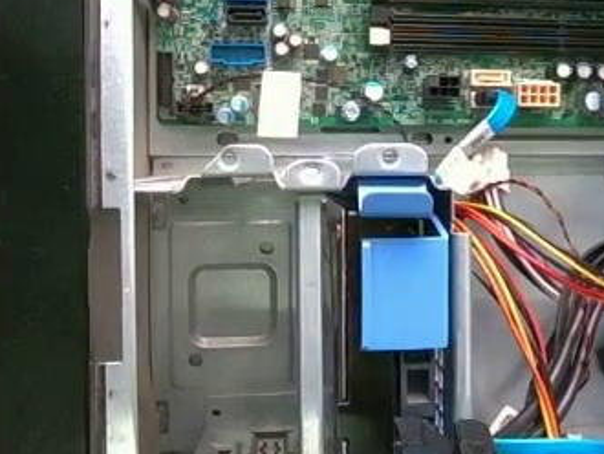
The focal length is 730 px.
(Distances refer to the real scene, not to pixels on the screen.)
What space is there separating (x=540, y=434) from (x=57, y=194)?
0.622 ft

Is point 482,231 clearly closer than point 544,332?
Yes

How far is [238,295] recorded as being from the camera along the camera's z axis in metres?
0.323

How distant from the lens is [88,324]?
152mm

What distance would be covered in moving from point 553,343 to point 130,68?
20.2 cm

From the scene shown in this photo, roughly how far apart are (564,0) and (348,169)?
182 mm

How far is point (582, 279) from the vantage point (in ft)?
0.814

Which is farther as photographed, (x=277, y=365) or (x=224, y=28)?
(x=277, y=365)

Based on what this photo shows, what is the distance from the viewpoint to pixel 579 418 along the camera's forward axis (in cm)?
33.4

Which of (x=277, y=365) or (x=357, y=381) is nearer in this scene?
(x=357, y=381)

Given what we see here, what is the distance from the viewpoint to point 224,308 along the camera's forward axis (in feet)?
1.062

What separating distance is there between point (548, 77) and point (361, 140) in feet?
0.282

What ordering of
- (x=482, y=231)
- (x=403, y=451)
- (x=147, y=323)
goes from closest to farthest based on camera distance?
1. (x=403, y=451)
2. (x=482, y=231)
3. (x=147, y=323)

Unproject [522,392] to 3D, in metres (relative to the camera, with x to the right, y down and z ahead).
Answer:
(0.102, 0.076, 0.329)

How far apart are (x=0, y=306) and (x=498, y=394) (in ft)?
0.791

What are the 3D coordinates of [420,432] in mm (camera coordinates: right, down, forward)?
(27, 47, 166)

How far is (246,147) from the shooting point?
163 mm

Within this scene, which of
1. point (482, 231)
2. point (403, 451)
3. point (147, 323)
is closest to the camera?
point (403, 451)

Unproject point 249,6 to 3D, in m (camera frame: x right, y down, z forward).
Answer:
(-0.021, -0.089, 0.290)

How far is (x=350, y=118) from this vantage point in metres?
0.301

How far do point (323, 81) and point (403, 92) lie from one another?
3.4 cm

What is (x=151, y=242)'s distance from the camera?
0.319m

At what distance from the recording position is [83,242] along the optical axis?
14.9 cm
